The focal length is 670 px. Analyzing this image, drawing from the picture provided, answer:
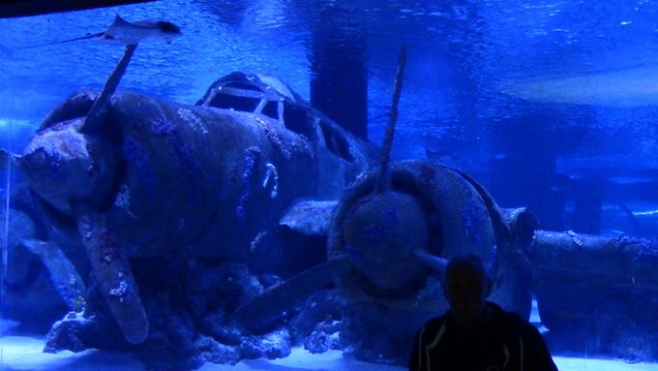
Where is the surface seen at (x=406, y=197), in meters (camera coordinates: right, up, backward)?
(0.87, -0.13, -7.51)

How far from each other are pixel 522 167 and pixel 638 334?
64.1ft

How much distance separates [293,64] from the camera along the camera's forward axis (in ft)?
56.6

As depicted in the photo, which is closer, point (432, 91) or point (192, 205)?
point (192, 205)

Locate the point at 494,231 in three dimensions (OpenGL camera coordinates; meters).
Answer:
(2.01, -0.55, -8.16)

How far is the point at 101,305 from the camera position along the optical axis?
7.83 metres

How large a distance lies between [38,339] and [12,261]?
1.29 m

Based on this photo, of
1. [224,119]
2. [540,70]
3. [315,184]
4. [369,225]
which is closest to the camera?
[369,225]

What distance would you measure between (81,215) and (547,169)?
2337 cm

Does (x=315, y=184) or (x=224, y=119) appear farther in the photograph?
(x=315, y=184)

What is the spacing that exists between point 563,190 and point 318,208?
19.3m

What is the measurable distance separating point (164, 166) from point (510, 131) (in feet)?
64.0

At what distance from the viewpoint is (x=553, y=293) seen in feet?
32.4

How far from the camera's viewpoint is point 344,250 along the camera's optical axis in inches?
298

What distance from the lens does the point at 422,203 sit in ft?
25.1

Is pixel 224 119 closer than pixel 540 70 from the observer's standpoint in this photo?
Yes

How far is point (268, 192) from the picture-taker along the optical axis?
9.09 m

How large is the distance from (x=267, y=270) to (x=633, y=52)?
11.1 meters

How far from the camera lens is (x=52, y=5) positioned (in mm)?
4770

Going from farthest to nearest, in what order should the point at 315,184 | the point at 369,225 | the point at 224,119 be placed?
the point at 315,184, the point at 224,119, the point at 369,225

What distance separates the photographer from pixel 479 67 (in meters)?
17.1

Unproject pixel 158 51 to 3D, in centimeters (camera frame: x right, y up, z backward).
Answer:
(-454, 355, -1789)

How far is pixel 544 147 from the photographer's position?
26734 millimetres
